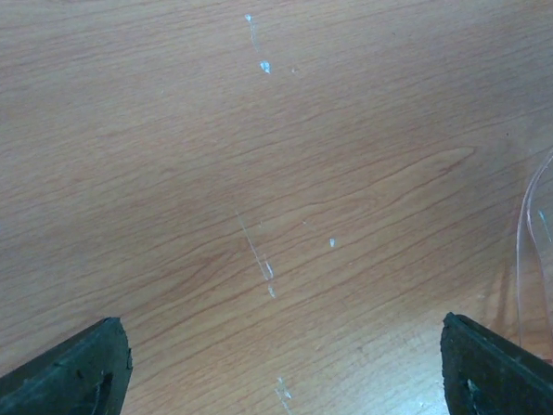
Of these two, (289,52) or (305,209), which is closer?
(305,209)

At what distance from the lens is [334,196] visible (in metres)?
0.196

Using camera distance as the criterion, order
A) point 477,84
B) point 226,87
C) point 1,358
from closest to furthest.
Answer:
point 1,358
point 226,87
point 477,84

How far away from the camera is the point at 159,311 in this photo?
6.68 inches

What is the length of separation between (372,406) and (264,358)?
5.6 centimetres

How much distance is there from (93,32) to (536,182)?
0.893 ft

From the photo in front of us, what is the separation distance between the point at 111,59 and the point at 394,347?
21.3 cm

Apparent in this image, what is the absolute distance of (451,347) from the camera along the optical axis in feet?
0.287

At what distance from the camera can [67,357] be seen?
71 mm

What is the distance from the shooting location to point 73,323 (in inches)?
6.43

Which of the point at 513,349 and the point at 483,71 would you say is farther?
the point at 483,71

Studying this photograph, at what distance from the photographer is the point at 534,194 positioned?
21.4cm

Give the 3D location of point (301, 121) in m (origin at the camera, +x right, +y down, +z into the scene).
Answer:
(0.014, -0.049, 0.205)

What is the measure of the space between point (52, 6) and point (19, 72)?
0.044 meters

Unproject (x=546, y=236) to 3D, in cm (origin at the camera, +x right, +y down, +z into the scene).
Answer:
(15.6, 1.7, 20.8)

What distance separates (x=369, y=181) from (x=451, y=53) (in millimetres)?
109

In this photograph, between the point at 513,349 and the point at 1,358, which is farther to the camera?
the point at 1,358

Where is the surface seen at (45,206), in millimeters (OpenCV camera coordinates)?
(-112, 0, 174)

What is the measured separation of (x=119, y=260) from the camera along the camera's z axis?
173 mm

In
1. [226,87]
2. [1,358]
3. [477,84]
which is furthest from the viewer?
[477,84]

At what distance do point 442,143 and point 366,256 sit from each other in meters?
0.085

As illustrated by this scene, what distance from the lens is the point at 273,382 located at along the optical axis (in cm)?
16.9

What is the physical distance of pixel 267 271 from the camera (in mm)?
181
